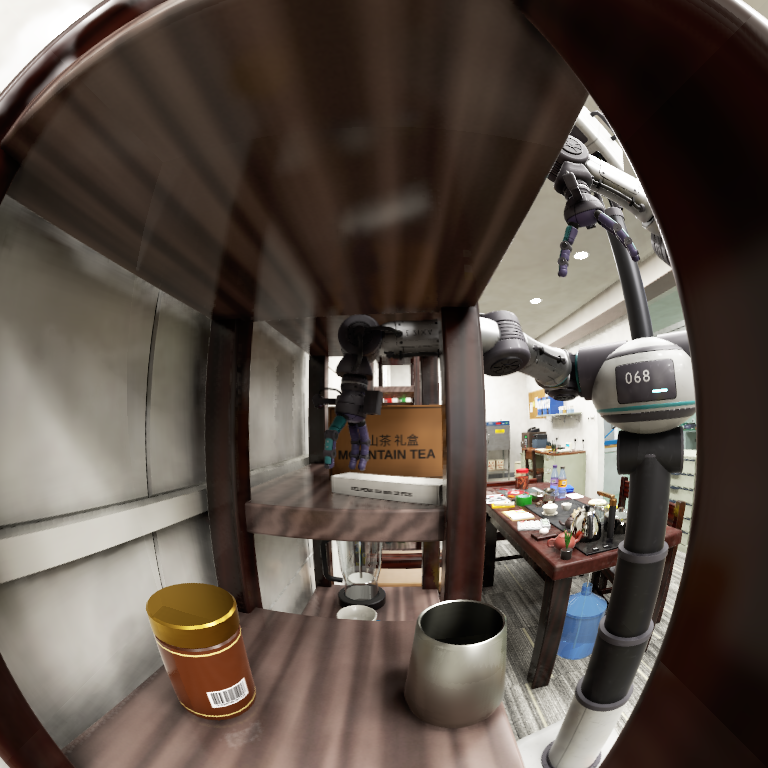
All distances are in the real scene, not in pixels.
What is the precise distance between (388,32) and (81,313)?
0.990ft

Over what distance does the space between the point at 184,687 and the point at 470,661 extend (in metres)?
0.221

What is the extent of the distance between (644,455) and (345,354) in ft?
1.843

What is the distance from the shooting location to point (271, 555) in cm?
58.6

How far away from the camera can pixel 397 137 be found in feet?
0.412

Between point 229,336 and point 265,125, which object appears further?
point 229,336

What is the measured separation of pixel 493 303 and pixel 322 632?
415.2 cm

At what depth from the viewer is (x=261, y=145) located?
123mm

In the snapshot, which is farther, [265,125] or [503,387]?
[503,387]

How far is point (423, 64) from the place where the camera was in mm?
83

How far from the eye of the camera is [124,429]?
9.96 inches

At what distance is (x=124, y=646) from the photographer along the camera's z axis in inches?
6.88

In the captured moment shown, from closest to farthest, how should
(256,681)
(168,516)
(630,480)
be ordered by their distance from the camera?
1. (256,681)
2. (168,516)
3. (630,480)

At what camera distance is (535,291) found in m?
3.492

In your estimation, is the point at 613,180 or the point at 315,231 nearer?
the point at 315,231

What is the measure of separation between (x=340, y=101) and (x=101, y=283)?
0.272 m

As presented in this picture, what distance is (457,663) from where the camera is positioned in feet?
0.552

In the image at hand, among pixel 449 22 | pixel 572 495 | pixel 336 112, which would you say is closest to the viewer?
pixel 449 22

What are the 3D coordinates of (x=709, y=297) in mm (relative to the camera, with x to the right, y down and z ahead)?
(48, -13, 30)

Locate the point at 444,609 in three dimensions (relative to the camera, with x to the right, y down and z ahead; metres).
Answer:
(0.053, 0.199, 0.238)

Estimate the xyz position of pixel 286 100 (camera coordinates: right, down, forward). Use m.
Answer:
(-0.041, -0.120, 0.098)

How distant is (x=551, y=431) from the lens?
5.686 metres

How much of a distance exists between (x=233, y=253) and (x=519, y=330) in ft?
1.341
